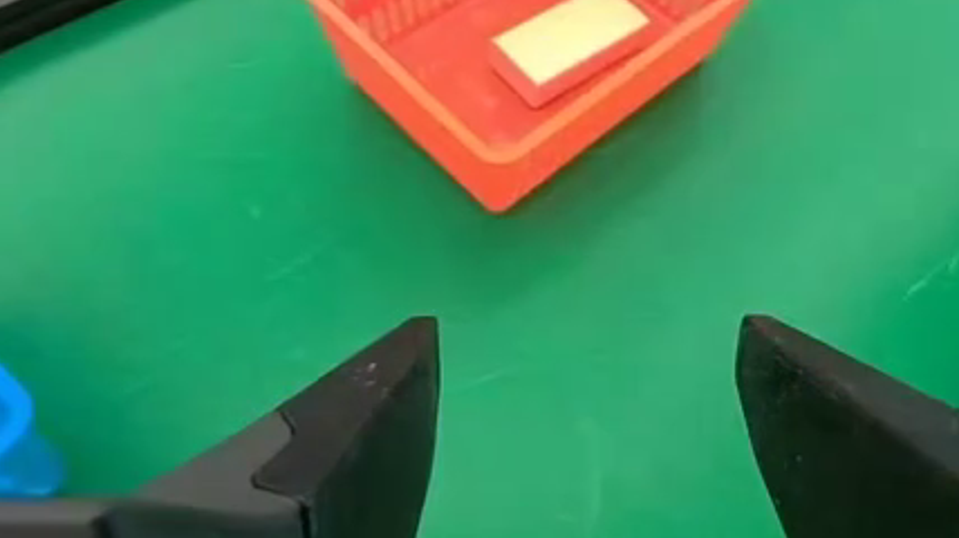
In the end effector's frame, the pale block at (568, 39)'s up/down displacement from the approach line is 3.0 centimeters up.
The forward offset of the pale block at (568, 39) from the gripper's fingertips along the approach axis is 19.8 centimeters.
